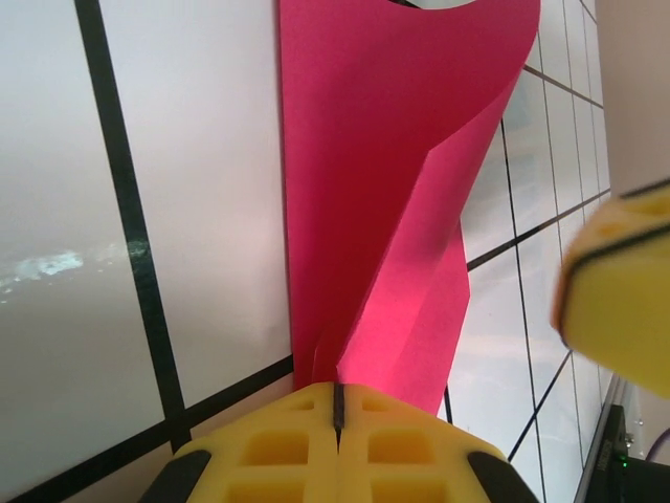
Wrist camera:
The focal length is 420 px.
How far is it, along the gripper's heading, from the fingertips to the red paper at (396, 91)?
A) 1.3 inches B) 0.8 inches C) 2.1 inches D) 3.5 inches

C

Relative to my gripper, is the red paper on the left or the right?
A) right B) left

A

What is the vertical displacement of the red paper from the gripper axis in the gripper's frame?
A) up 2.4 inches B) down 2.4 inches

A

